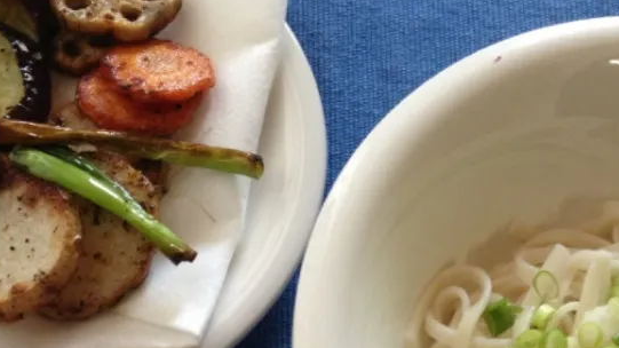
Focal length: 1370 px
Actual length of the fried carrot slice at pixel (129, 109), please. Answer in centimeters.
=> I'd guess 3.7cm.
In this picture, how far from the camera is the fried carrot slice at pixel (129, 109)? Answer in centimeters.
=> It's 43.5cm away.
